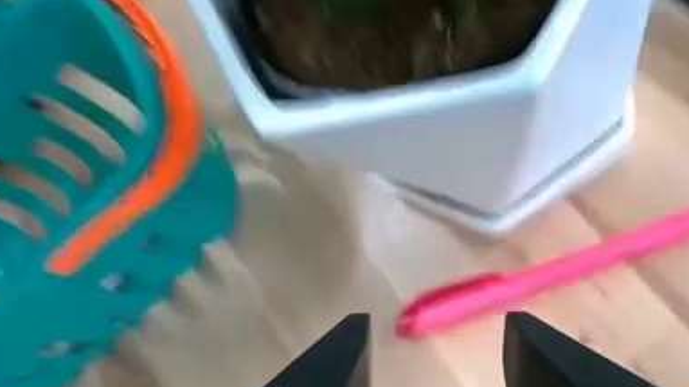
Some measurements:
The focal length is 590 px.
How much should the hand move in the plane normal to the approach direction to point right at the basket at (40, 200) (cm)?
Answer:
left 24.3 / down 5.8
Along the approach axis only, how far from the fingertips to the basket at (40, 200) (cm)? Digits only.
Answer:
27.3
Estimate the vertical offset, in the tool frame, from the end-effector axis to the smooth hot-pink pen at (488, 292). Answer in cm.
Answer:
down 5.8
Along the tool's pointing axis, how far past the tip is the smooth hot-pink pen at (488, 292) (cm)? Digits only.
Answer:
13.6
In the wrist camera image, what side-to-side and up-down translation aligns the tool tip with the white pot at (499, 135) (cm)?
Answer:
right 2.0 / up 2.5
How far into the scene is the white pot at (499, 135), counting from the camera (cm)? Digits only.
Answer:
16.2
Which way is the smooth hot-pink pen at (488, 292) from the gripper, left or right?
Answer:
right
